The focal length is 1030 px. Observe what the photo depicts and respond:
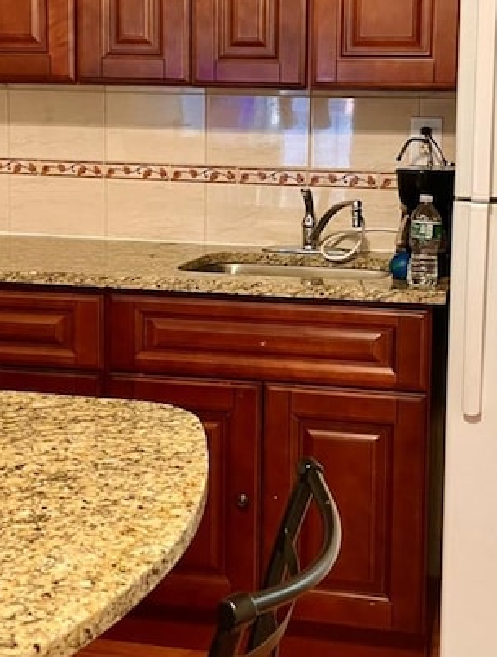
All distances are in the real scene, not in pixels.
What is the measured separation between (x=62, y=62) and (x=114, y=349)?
767mm

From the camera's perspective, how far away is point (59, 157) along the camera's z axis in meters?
3.01

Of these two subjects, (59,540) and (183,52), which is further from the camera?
(183,52)

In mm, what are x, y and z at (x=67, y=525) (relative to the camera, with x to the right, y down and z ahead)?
(-177, 191, 1031)

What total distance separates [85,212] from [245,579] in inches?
46.0

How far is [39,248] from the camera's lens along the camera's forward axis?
9.33 ft

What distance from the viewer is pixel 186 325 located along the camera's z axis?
243 centimetres

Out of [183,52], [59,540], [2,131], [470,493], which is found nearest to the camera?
[59,540]

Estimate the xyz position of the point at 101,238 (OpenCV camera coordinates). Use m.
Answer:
(-0.43, -0.27, 3.02)

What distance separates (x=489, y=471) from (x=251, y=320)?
2.08 ft

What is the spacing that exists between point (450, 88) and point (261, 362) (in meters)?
0.79

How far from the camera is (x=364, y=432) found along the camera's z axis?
7.79 feet

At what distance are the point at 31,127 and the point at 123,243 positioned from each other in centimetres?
45

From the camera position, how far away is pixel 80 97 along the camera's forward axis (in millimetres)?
2963

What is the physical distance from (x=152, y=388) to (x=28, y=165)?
3.10ft

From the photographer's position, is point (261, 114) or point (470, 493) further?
point (261, 114)

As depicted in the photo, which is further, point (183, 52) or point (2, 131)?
point (2, 131)

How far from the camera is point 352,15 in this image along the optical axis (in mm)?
2421

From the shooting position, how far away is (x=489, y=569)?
2.17m

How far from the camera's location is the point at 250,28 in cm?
249

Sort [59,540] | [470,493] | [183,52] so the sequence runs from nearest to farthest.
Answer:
[59,540] < [470,493] < [183,52]

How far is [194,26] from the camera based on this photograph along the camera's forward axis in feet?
8.27

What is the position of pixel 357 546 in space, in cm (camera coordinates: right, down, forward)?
(25, 50, 242)
